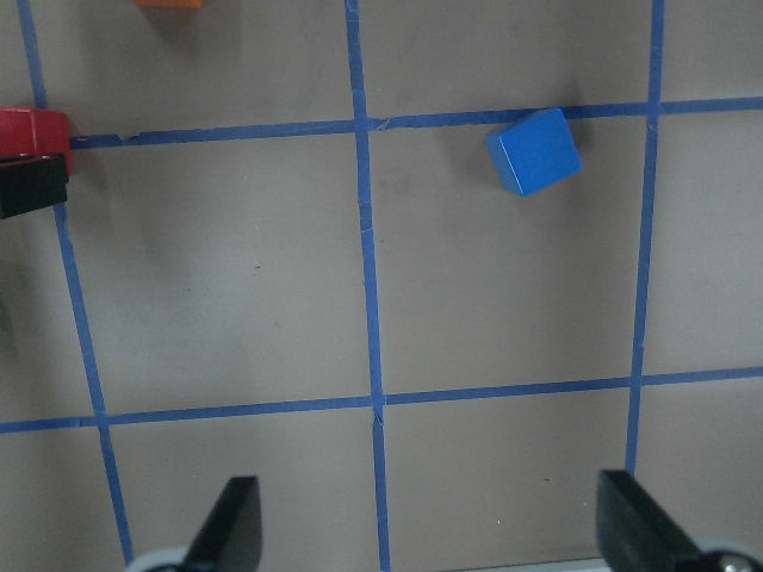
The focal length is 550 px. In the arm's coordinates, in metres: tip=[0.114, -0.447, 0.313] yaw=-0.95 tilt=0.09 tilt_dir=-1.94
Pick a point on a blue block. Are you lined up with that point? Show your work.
Blue block: pixel (533, 154)
Where the gripper would land: (381, 288)
Offset right in the image ≈ 0.111 m
Offset up in the image ≈ 0.107 m
Image right, in the arm's axes = (cos(yaw), sin(yaw)) = (cos(-0.95), sin(-0.95)) = (0.582, -0.813)
Image up, in the arm's axes = (-sin(yaw), cos(yaw)) = (0.813, 0.582)
Move = offset right * image right + offset up * image up = 0.111 * (0.582, -0.813) + 0.107 * (0.813, 0.582) = (0.152, -0.028) m
Goal = tip + move = (0.114, -0.447) + (0.152, -0.028) = (0.266, -0.475) m
Distance to move = sqrt(0.152^2 + (-0.028)^2) = 0.155 m
Lined up (within 0.02 m)? 0.155 >= 0.02, so no
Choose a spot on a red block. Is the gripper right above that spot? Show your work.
Red block: pixel (30, 131)
Where the gripper would land: (381, 288)
Offset right in the image ≈ -0.244 m
Offset up in the image ≈ 0.129 m
Image right, in the arm's axes = (cos(yaw), sin(yaw)) = (cos(-0.95), sin(-0.95)) = (0.582, -0.813)
Image up, in the arm's axes = (-sin(yaw), cos(yaw)) = (0.813, 0.582)
Move = offset right * image right + offset up * image up = -0.244 * (0.582, -0.813) + 0.129 * (0.813, 0.582) = (-0.037, 0.273) m
Goal = tip + move = (0.114, -0.447) + (-0.037, 0.273) = (0.077, -0.174) m
Distance to move = sqrt((-0.037)^2 + 0.273^2) = 0.275 m
Lined up (within 0.02 m)? 0.275 >= 0.02, so no
